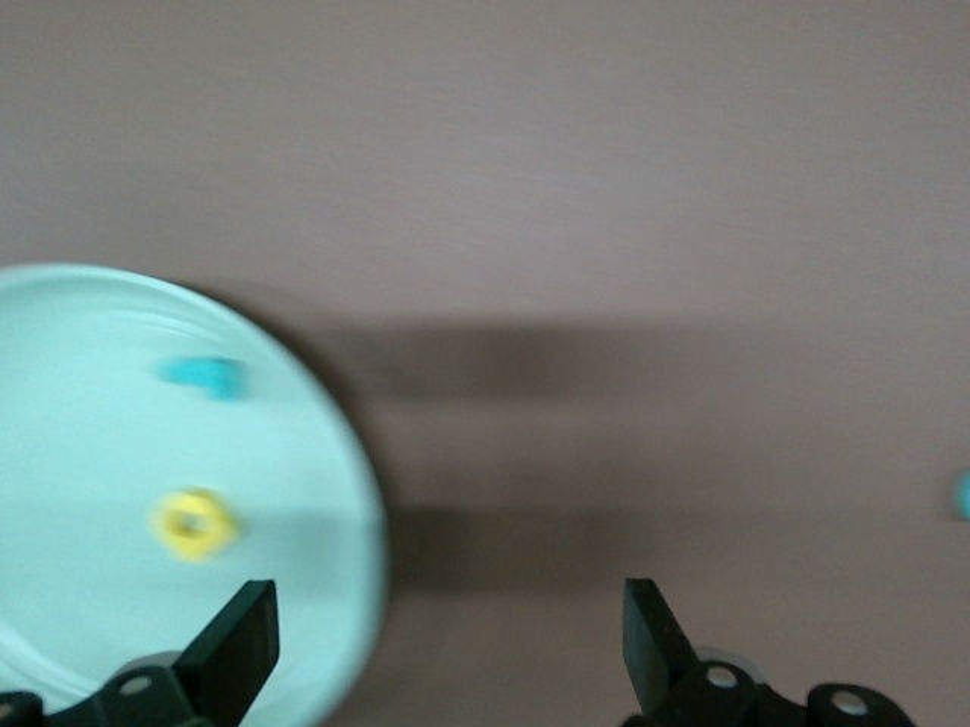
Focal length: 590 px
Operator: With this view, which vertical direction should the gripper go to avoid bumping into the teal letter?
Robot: Down
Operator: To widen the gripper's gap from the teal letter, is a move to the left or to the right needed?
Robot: Right
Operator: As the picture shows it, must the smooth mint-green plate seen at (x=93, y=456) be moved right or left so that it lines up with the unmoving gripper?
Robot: Right
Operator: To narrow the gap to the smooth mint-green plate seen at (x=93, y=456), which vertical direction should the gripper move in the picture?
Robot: Up
